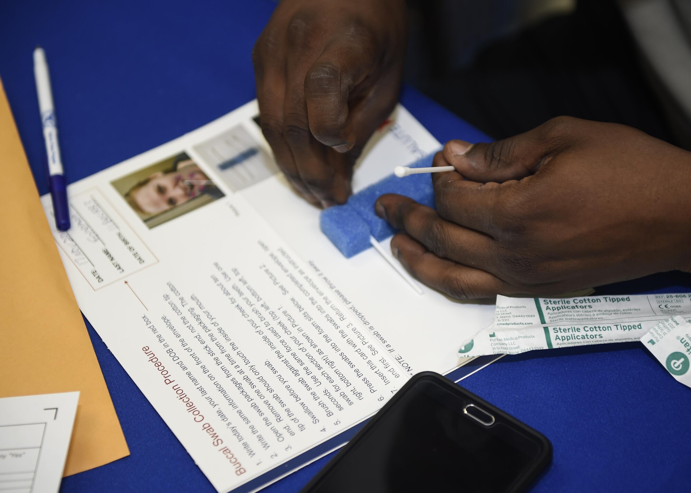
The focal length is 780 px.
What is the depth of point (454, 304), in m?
0.479
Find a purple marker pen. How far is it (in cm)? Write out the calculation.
Location: (50, 141)
Endpoints: (38, 46), (64, 230)
Span in pixels = √((64 - 38)² + (230 - 46)²) = 186 px
Physical span ≈ 13.0 cm
Depth = focal length · physical span / span in pixels = 780 · 13.0 / 186 = 54.5 cm
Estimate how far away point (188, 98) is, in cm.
59.9
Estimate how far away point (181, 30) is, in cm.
64.8
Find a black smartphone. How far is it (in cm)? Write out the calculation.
Location: (436, 446)
Endpoints: (302, 489), (546, 440)
Span in pixels = √((546 - 302)² + (489 - 440)²) = 249 px
Physical span ≈ 13.0 cm
Depth = focal length · physical span / span in pixels = 780 · 13.0 / 249 = 40.7 cm
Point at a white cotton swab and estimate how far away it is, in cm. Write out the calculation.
Location: (416, 170)
Endpoints: (393, 172), (455, 168)
Span in pixels = √((455 - 393)² + (172 - 168)²) = 62 px
Physical span ≈ 3.8 cm
Depth = focal length · physical span / span in pixels = 780 · 3.8 / 62 = 47.8 cm
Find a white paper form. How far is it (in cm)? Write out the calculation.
Location: (249, 298)
Endpoints: (73, 184), (394, 391)
Span in pixels = √((394 - 73)² + (391 - 184)²) = 382 px
Physical span ≈ 23.3 cm
Depth = focal length · physical span / span in pixels = 780 · 23.3 / 382 = 47.6 cm
